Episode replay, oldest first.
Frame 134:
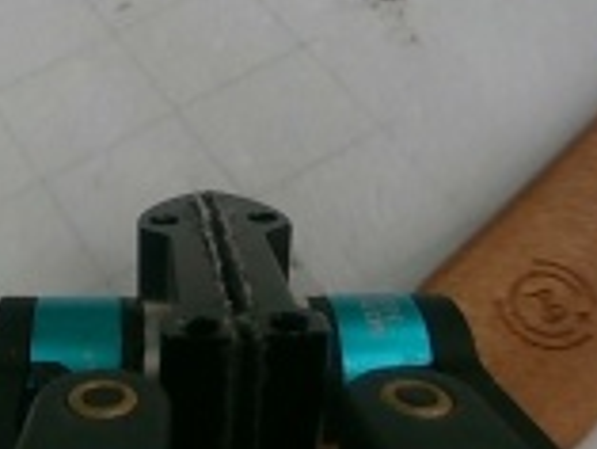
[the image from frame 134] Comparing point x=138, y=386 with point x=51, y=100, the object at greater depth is point x=51, y=100.
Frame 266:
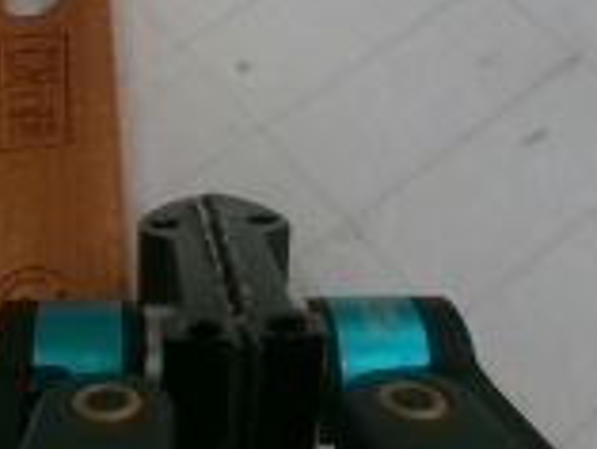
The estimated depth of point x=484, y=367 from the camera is 116 millimetres.
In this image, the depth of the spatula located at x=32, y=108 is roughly 112 millimetres.
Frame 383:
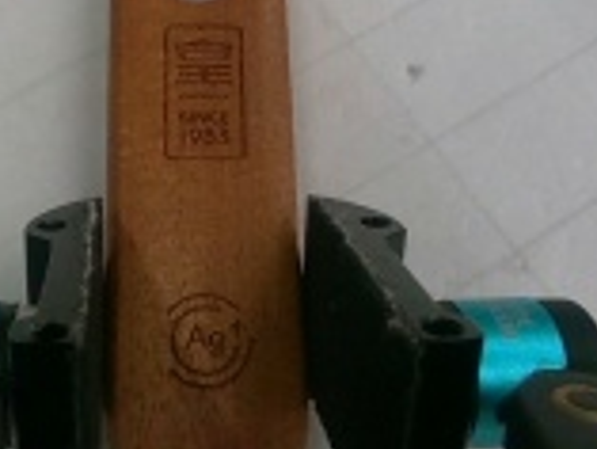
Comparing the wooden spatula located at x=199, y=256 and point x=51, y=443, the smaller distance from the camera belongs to point x=51, y=443.
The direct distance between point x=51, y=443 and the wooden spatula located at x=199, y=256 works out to 32 millimetres.
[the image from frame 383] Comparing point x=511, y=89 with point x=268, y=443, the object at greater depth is point x=511, y=89.
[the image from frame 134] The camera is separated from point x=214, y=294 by 79 millimetres.
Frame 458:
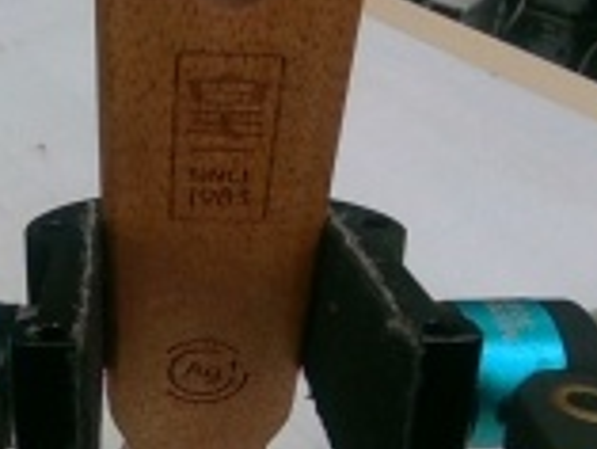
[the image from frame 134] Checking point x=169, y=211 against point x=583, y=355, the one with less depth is point x=169, y=211.
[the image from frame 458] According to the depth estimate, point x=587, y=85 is 508 millimetres from the camera.
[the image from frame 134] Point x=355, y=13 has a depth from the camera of 142 millimetres.
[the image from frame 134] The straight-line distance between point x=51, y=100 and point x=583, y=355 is 84 millimetres.
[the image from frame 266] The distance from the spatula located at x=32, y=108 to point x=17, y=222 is 18 millimetres.
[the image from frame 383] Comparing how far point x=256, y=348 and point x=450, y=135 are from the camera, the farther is point x=450, y=135.
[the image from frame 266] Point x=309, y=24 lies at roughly 138 millimetres from the camera.
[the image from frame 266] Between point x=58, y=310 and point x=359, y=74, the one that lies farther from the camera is point x=359, y=74.
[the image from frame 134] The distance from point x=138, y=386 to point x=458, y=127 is 80 millimetres.
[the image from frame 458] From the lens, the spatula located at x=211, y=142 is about 86 millimetres away.
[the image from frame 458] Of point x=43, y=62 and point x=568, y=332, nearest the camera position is point x=568, y=332.
